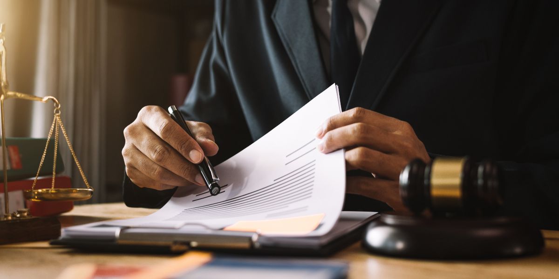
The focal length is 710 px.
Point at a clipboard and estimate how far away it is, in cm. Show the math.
Position in the image: (222, 240)
Edge pixels: (50, 242), (361, 236)
Size in the image = √((361 − 50)² + (242 − 236)²) = 311 px
Real size ≈ 24.4 cm
Distance from the camera = focal length × real size / size in the image = 710 × 24.4 / 311 = 55.7 cm
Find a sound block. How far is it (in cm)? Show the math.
Position in the image: (452, 237)
Edge pixels: (365, 235), (542, 239)
Size in the image = √((542 − 365)² + (239 − 235)²) = 177 px
Real size ≈ 13.3 cm
Distance from the camera = focal length × real size / size in the image = 710 × 13.3 / 177 = 53.4 cm
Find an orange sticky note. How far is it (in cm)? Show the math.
Position in the image: (280, 225)
Edge pixels: (223, 229), (321, 221)
Size in the image = √((321 − 223)² + (229 − 221)²) = 98 px
Real size ≈ 8.0 cm
Distance from the camera = focal length × real size / size in the image = 710 × 8.0 / 98 = 58.0 cm
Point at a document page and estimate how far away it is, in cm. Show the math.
Position in the image: (268, 181)
Edge pixels: (69, 229), (341, 151)
Size in the image = √((341 − 69)² + (229 − 151)²) = 283 px
Real size ≈ 27.5 cm
Distance from the camera = focal length × real size / size in the image = 710 × 27.5 / 283 = 69.0 cm
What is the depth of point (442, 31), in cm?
91.9
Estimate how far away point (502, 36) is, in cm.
90.1
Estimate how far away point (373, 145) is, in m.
0.690
